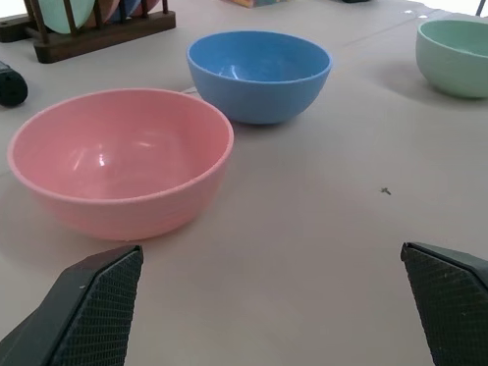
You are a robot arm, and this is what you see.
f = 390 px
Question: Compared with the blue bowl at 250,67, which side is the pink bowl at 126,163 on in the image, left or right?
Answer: left

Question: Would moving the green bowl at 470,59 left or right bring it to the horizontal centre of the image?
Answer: left

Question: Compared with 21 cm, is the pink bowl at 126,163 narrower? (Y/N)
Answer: Y.

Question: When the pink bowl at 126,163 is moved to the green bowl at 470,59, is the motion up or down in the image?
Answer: up

